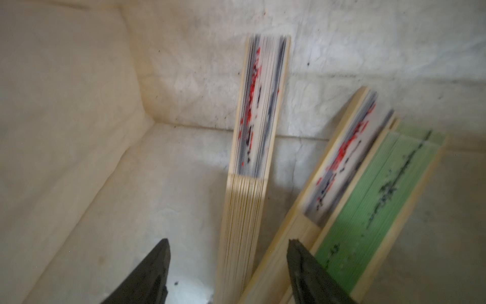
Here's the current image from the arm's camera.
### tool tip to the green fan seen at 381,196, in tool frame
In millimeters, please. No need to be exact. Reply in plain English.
The fingertips need to go 94 mm right, 15 mm up and 24 mm forward.

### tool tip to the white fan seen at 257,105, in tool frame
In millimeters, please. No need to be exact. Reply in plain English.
The fingertips need to go 17 mm right, 59 mm up and 69 mm forward.

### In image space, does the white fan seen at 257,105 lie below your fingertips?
No.

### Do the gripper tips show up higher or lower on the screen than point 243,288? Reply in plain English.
The gripper tips are higher in the image.

